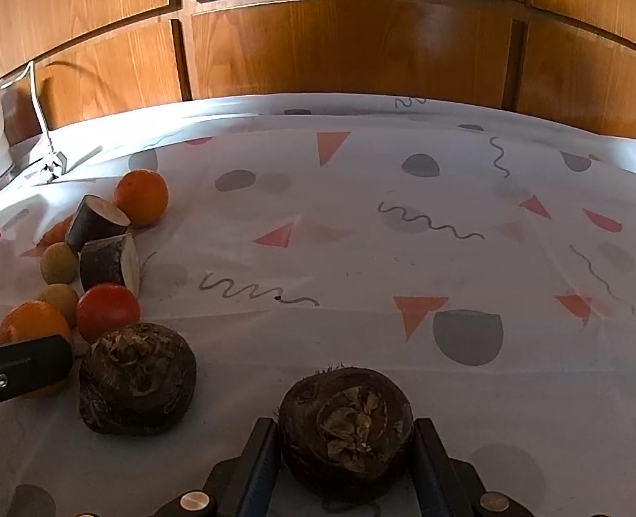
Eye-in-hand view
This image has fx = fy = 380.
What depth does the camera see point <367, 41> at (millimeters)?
377

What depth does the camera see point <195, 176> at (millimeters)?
291

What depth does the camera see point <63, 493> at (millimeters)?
92

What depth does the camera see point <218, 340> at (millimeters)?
153

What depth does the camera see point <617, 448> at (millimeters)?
97

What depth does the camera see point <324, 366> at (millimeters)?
139

